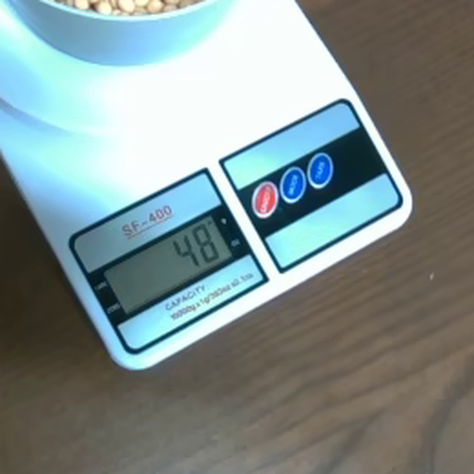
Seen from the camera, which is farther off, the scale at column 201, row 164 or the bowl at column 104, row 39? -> the scale
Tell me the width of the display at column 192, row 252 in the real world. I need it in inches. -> 0.8 inches
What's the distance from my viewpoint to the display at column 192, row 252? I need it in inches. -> 9.8 inches
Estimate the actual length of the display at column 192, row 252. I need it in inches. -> 2.0 inches
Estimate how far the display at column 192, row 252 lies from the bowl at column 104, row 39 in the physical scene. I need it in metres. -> 0.088 metres
